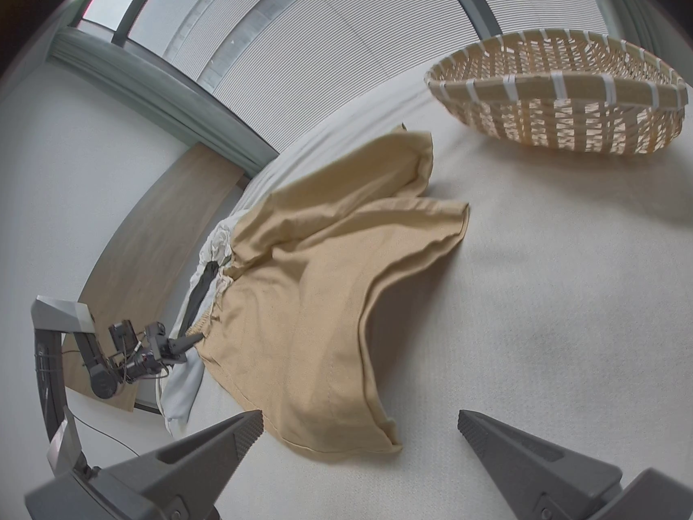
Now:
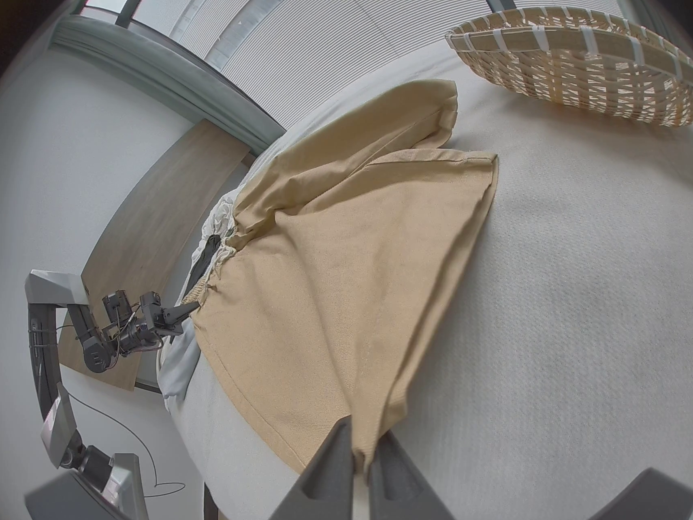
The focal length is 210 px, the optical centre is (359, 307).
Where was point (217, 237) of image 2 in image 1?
[214, 264]
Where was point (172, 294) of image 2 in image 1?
[171, 315]
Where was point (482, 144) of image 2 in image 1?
[456, 192]
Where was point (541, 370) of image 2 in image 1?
[495, 402]
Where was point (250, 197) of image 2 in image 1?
[248, 230]
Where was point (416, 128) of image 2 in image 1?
[397, 177]
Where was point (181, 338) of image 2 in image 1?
[183, 364]
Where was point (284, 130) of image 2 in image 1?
[276, 153]
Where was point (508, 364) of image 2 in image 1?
[468, 397]
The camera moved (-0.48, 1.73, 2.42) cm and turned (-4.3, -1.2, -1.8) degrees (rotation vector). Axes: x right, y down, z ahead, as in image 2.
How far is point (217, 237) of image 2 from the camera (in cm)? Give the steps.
Same point in image 1: (214, 264)
Lens distortion: too large to triangulate
Estimated depth ≈ 50.7 cm
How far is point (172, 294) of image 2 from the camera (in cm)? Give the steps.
Same point in image 1: (171, 315)
Lens distortion: too large to triangulate
Estimated depth ≈ 74.9 cm
